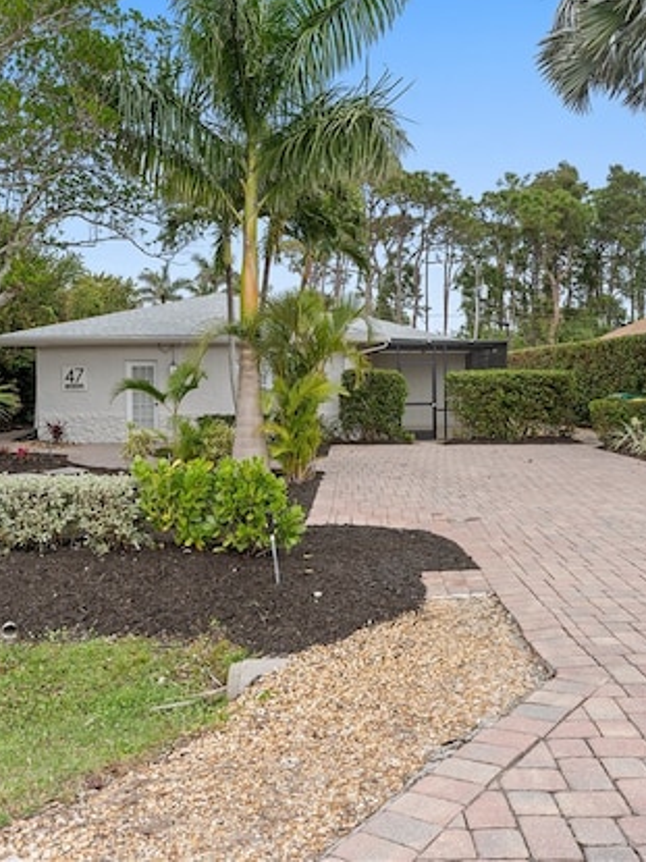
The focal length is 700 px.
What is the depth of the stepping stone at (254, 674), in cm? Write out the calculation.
Endpoints: (227, 697), (287, 658)
Physical span ≈ 38.5 cm
Span in pixels = √((287 - 227)² + (697 - 658)²) = 72 px
Depth = focal length × physical span / span in pixels = 700 × 38.5 / 72 = 374.3 cm
